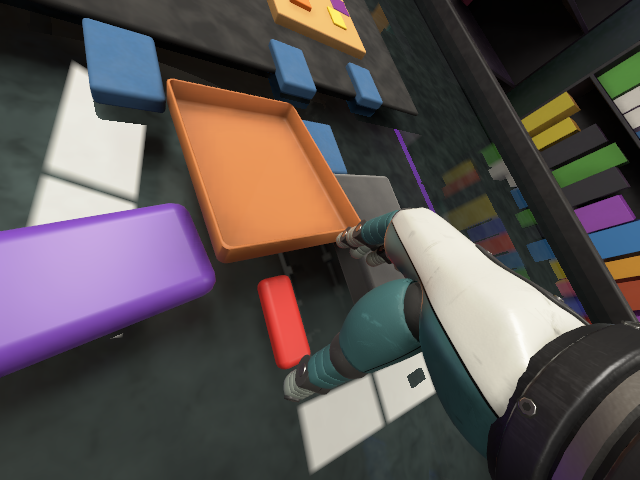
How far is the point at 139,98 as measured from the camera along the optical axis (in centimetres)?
25.7

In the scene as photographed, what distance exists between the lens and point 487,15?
2896mm

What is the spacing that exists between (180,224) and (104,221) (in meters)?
0.051

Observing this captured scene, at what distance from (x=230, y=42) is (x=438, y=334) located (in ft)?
1.527

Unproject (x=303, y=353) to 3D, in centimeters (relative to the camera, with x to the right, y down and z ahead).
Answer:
(-1.6, 11.1, 24.6)

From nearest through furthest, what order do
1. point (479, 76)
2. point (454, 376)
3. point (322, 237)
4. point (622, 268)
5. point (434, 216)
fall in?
point (454, 376) < point (434, 216) < point (322, 237) < point (479, 76) < point (622, 268)

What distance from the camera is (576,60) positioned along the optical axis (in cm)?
277.7

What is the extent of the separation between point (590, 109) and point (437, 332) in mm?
3677

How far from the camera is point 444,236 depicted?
0.103m

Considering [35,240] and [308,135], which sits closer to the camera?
[35,240]

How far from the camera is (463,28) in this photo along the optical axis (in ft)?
3.781

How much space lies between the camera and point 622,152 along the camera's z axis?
7.249 ft

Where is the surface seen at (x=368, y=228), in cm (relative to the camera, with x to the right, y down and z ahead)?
(3.2, -0.8, 16.6)

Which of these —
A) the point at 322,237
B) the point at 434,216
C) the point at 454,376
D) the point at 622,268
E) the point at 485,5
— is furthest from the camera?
the point at 485,5

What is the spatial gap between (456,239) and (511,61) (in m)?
3.900

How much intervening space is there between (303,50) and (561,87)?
3.971 m

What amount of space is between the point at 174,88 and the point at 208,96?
3.6 centimetres

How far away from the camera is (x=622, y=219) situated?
2.057m

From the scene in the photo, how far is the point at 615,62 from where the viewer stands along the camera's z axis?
80.61 inches

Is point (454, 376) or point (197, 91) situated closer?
point (454, 376)

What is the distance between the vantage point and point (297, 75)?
0.406m

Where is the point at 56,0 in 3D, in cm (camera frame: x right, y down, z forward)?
(-27.0, -24.6, 25.8)

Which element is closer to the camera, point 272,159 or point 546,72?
point 272,159
